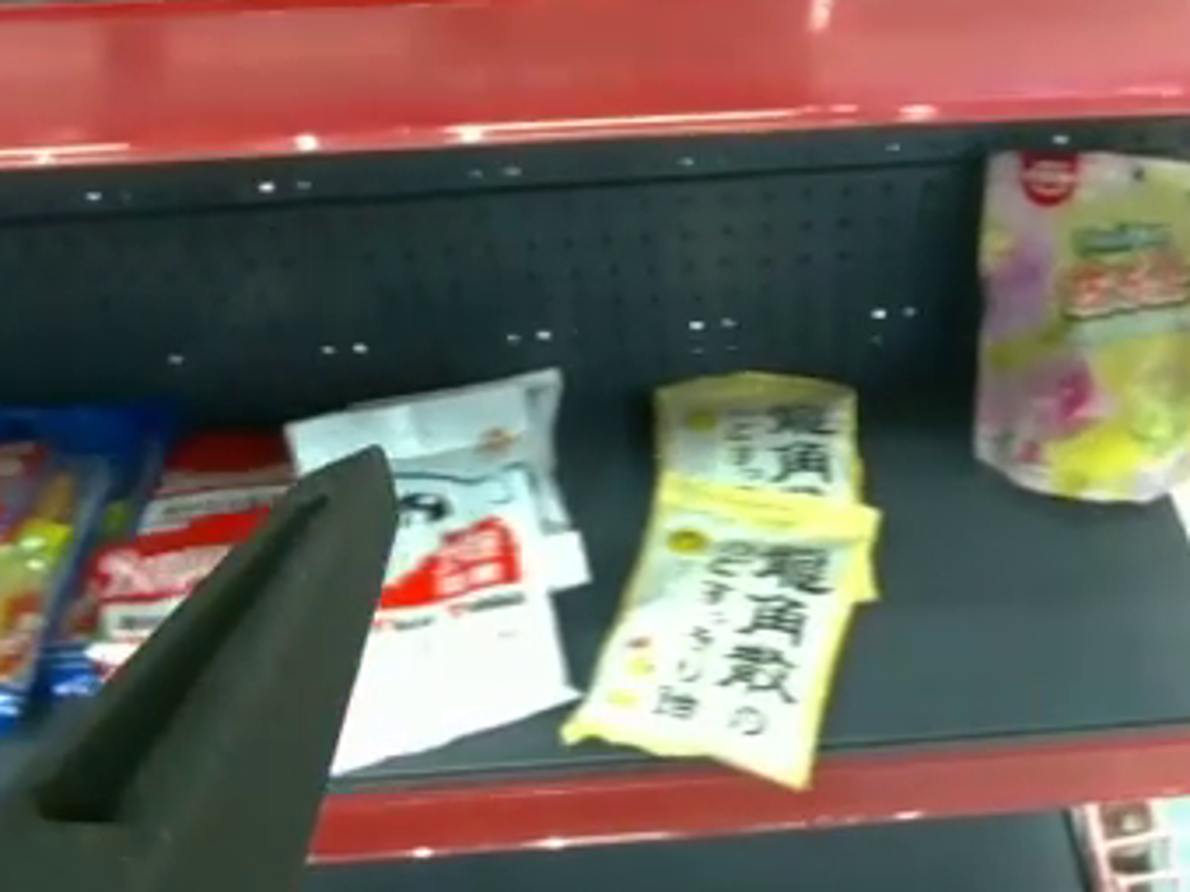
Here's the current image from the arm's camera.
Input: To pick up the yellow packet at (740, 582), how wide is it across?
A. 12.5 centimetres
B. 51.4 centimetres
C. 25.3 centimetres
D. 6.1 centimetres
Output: A
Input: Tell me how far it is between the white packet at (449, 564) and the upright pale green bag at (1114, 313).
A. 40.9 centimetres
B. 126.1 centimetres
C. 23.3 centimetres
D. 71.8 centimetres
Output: A
